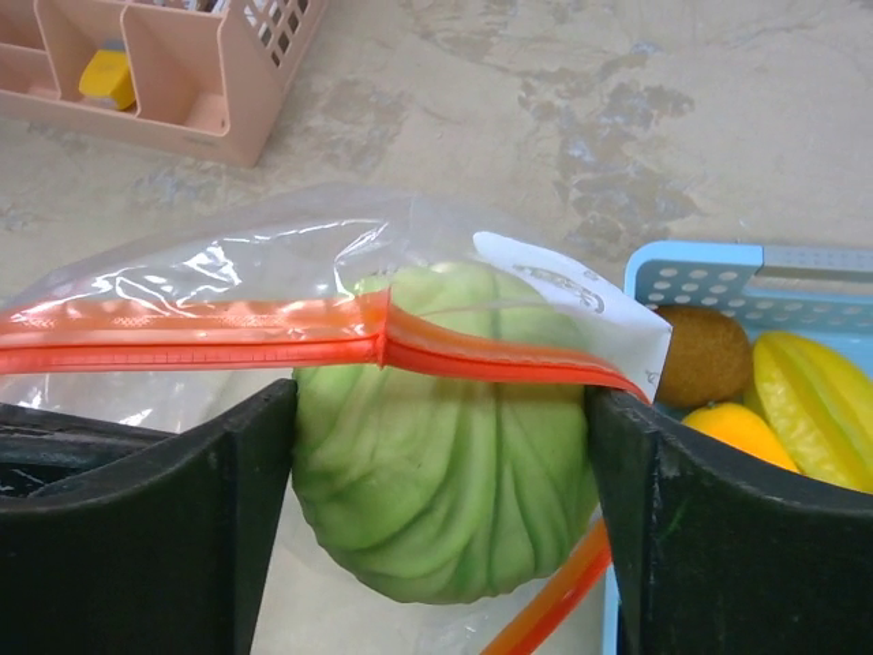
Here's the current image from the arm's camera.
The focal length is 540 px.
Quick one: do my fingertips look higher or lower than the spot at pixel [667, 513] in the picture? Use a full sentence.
The fingertips are higher in the picture.
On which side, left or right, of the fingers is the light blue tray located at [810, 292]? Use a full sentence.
In this image, the light blue tray located at [810, 292] sits on the gripper's right.
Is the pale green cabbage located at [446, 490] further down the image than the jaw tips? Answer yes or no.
Yes.
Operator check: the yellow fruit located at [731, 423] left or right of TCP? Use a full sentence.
The side of the gripper that the yellow fruit located at [731, 423] is on is the right.
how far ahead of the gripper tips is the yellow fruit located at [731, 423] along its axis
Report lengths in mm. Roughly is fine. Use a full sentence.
The forward distance from the fingertips along the approach axis to the yellow fruit located at [731, 423] is 54 mm.
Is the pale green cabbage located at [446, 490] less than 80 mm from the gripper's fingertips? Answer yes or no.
Yes.
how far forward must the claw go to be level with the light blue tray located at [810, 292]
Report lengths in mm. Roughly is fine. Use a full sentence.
The forward offset of the light blue tray located at [810, 292] from the gripper's fingertips along the approach axis is 113 mm.
